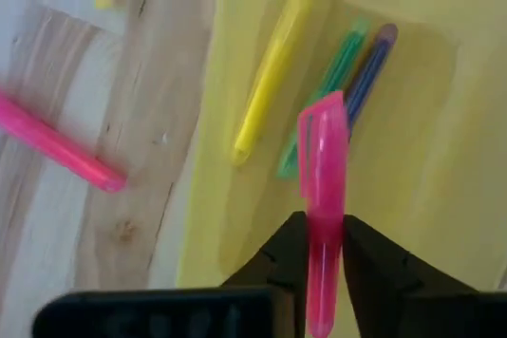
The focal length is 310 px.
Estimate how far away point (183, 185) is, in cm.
16.4
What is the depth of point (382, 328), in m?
0.069
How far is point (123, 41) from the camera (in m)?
0.142
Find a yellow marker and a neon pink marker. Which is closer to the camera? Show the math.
Yellow marker: at (269, 81), depth ≈ 15.0 cm
Neon pink marker: at (324, 180), depth ≈ 9.8 cm
Comparison: 9.8 < 15.0
Answer: neon pink marker
